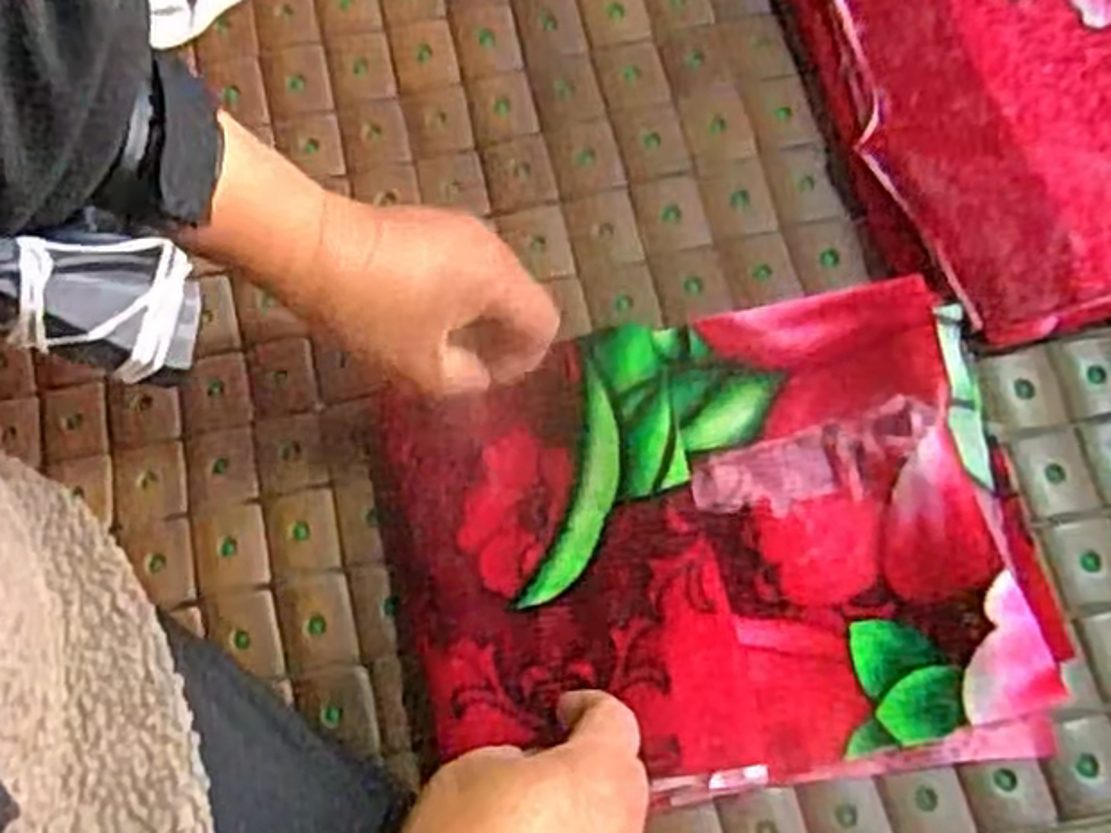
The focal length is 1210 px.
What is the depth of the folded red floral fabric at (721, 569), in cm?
48.3
